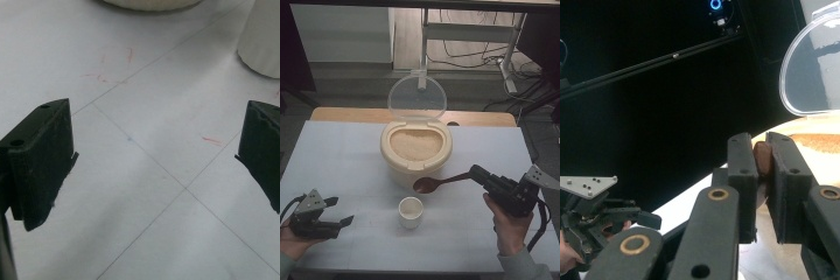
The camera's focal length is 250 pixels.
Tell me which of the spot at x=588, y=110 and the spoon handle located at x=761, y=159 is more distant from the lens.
spot at x=588, y=110
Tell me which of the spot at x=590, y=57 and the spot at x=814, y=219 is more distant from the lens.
spot at x=590, y=57
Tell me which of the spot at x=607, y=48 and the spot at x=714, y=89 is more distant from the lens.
spot at x=714, y=89
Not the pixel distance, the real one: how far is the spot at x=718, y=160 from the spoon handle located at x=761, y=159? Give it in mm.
1377
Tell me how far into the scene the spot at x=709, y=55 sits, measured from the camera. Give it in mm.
1393
